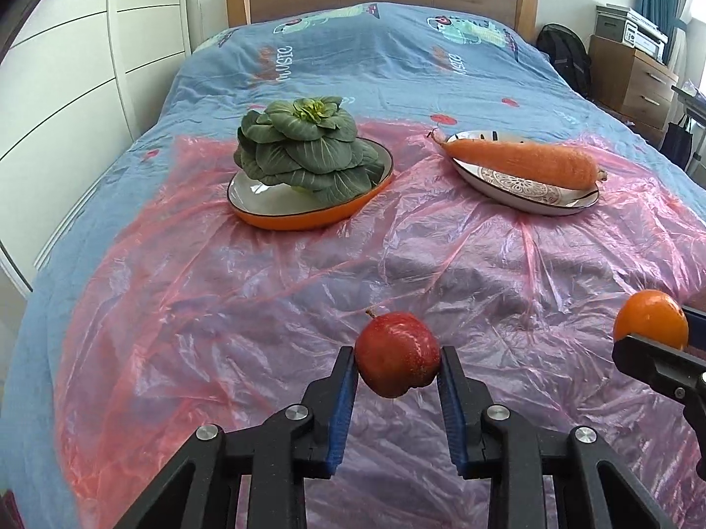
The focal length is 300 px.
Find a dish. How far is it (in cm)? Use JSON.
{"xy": [528, 195], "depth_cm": 27.0}
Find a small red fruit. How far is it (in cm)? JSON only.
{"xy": [397, 353], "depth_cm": 10.2}
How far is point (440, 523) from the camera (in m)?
0.108
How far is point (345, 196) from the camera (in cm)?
25.4
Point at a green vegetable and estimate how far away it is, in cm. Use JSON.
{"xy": [304, 142], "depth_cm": 23.1}
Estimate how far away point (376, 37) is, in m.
0.681
